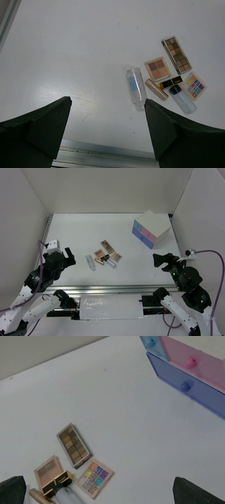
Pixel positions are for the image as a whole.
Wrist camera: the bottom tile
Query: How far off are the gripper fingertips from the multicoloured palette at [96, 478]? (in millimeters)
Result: 408
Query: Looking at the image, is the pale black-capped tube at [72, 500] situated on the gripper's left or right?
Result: left
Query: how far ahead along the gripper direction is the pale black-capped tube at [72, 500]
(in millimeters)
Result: 172
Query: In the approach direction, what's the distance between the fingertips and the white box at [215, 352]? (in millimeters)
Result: 258
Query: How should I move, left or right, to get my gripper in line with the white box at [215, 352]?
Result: right
